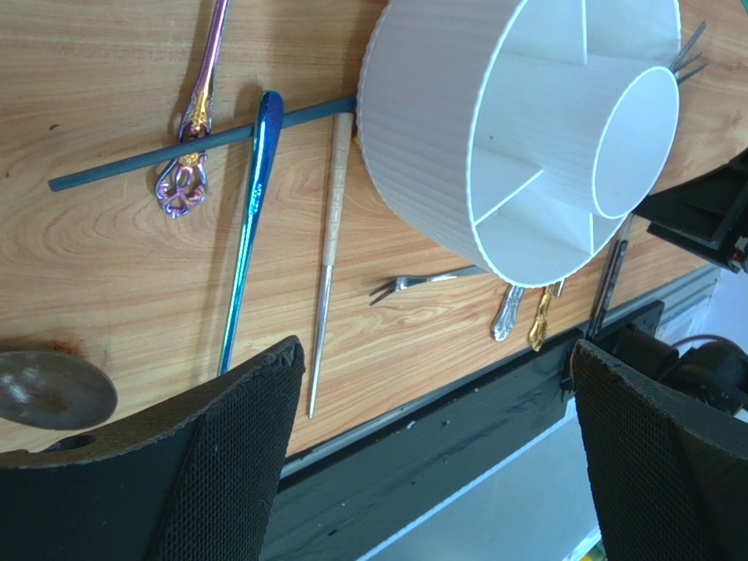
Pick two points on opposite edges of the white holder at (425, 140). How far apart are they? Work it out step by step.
Actual span ≈ 14.1 cm
Opposite edges: (361, 149), (670, 149)
Span in the image = 670 - 361 = 309 px
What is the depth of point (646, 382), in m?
0.108
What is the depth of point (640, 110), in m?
0.229
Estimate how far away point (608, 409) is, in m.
0.115
